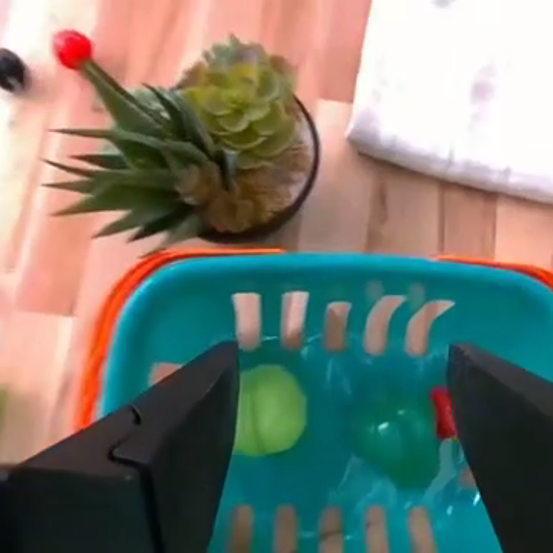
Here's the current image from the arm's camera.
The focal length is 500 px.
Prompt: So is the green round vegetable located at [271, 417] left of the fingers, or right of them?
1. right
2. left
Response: 2.

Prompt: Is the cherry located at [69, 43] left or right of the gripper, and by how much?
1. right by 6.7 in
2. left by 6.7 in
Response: 2.

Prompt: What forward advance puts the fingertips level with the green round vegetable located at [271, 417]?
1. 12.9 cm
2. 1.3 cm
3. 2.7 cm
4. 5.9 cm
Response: 1.

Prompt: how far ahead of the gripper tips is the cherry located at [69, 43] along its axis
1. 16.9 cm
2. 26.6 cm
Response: 2.

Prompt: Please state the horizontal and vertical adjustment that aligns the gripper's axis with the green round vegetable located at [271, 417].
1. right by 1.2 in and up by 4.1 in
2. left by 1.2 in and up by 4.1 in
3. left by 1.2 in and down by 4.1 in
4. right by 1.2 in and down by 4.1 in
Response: 3.

